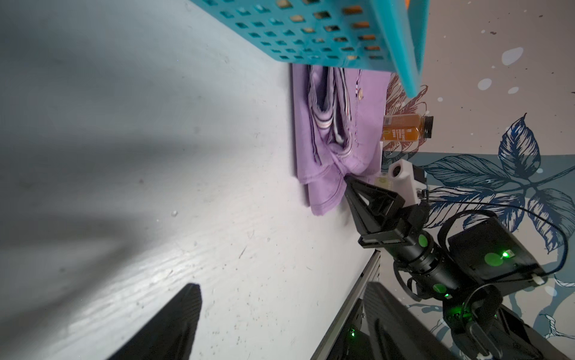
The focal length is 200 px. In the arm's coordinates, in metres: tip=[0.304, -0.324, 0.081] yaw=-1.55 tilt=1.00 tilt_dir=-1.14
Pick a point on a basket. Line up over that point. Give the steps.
Basket: pixel (360, 34)
Where the gripper would land: (203, 250)
Gap right in the picture ~ 0.034 m
Gap up in the picture ~ 0.113 m
Picture right, in the arm's axes = (cos(yaw), sin(yaw)) = (cos(-1.55), sin(-1.55)) = (0.021, -1.000)
Picture up, in the arm's axes = (-sin(yaw), cos(yaw)) = (1.000, 0.021)
Move = gap right * picture right + gap up * picture up = 0.034 * (0.021, -1.000) + 0.113 * (1.000, 0.021) = (0.114, -0.032) m
Goal = tip + move = (0.304, -0.324) + (0.114, -0.032) = (0.418, -0.356) m
Length of the move = sqrt(0.114**2 + (-0.032)**2) = 0.118 m
Lined up before moving (within 0.02 m)? 0.118 >= 0.02, so no
